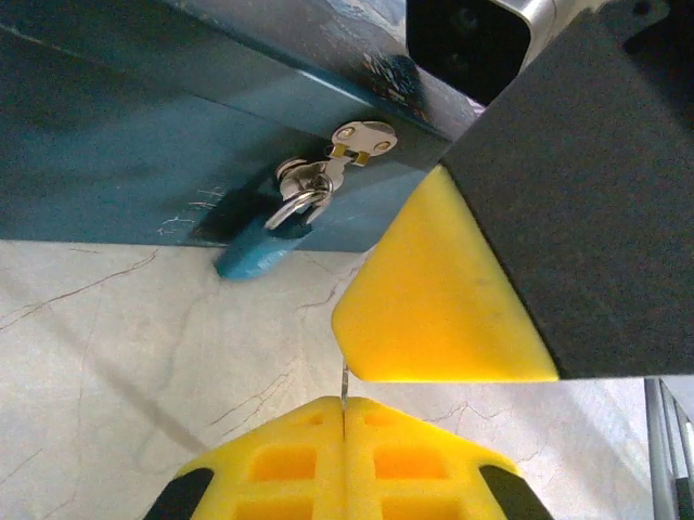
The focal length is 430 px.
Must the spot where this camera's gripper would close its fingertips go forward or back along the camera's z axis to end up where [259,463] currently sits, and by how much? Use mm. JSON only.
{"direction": "back", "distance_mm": 22}

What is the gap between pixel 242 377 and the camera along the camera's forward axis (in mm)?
126

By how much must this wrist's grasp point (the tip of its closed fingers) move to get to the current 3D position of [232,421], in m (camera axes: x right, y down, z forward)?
(-0.031, 0.009, 0.024)

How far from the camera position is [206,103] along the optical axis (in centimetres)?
8.4

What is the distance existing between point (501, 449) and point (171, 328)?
0.168 metres

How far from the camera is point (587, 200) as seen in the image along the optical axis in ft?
0.171

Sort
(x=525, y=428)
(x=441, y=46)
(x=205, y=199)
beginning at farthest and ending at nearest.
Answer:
1. (x=525, y=428)
2. (x=441, y=46)
3. (x=205, y=199)

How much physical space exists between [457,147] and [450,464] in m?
0.048

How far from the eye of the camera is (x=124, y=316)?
0.111 m

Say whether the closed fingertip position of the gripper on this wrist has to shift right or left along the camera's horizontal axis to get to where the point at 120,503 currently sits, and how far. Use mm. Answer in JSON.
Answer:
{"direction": "left", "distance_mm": 48}

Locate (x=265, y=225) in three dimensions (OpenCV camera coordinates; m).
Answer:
(-0.022, -0.010, 0.125)

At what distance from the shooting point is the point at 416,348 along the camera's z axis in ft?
0.227

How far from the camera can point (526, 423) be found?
236 millimetres

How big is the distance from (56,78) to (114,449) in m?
0.077

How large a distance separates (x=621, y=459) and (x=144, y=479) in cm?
34.5

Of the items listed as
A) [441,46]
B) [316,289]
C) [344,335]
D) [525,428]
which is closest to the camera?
[344,335]

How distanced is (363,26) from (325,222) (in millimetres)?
65

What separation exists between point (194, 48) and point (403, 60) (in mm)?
86

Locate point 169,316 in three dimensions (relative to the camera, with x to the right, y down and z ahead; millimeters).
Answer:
(-48, 16, 120)

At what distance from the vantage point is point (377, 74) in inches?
4.43

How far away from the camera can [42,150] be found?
80 millimetres

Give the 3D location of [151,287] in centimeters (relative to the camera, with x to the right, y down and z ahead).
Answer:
(-5.4, 0.7, 12.0)

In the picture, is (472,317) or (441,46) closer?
(472,317)

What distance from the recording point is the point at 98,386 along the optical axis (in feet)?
0.323

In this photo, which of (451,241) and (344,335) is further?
(344,335)

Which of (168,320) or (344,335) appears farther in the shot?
(168,320)

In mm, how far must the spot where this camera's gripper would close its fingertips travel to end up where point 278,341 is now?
55
